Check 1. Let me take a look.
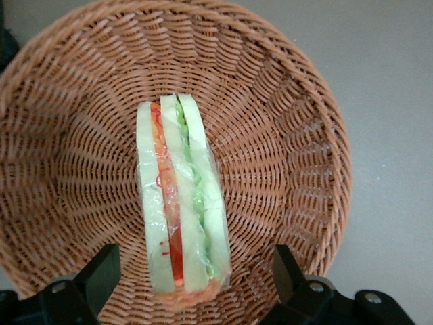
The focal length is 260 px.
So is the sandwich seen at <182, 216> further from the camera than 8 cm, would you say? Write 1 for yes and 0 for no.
1
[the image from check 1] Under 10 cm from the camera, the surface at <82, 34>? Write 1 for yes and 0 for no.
0
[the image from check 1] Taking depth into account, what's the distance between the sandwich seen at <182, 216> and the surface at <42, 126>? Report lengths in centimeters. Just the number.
16.1
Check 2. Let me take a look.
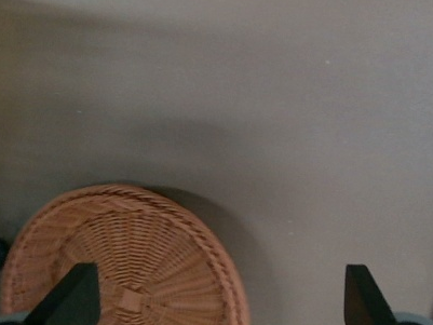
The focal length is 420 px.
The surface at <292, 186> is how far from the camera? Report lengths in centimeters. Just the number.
47.2
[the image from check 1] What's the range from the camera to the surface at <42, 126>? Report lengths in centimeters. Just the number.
22.3
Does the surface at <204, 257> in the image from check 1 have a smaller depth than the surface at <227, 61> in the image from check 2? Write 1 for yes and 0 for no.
1
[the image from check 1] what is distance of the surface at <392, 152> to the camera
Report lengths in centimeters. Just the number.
26.3
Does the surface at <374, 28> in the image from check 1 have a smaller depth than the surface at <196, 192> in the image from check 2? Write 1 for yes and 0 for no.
1
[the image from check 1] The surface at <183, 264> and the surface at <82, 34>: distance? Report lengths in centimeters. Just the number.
18.1
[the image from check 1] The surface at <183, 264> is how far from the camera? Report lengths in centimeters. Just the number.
14.3
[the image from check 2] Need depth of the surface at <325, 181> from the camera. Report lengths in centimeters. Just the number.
46.2
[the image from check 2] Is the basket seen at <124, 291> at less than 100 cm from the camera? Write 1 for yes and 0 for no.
1
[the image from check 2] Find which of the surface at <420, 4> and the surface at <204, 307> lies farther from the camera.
surface at <204, 307>
